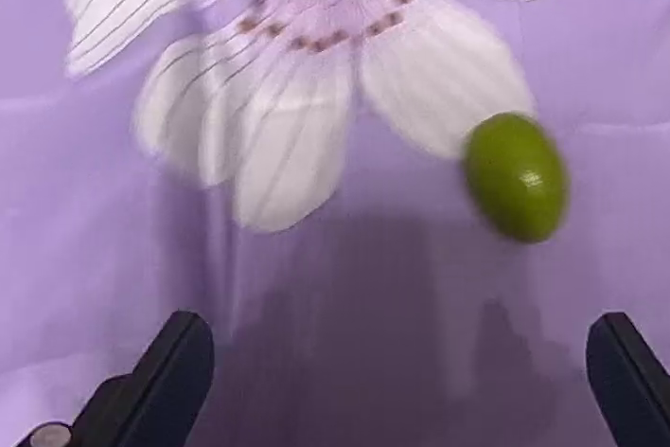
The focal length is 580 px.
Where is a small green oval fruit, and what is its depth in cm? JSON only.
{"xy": [515, 178], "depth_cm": 18.9}
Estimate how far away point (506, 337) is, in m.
0.180
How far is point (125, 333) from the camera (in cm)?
13.0
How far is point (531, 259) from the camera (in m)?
0.199
